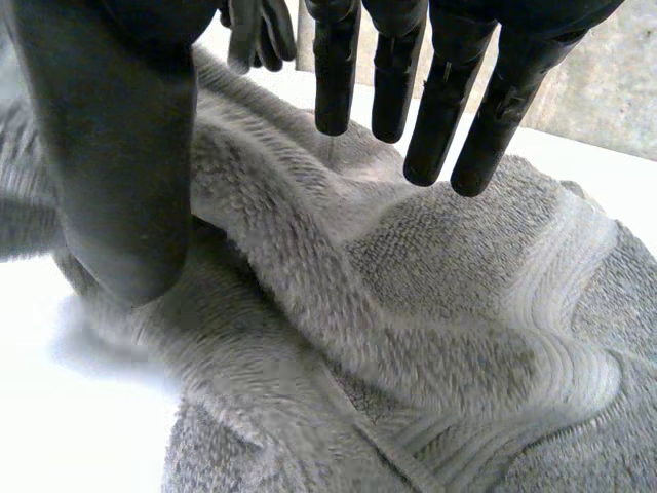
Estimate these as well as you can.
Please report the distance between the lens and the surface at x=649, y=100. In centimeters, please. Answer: Its depth is about 55 cm.
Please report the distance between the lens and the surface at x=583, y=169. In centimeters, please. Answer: Its depth is about 52 cm.
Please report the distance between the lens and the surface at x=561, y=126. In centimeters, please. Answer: Its depth is about 63 cm.
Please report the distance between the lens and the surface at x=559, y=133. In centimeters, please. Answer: Its depth is about 63 cm.
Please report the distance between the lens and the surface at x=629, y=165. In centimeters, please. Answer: Its depth is about 54 cm.
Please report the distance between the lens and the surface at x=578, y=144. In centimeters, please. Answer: Its depth is about 60 cm.
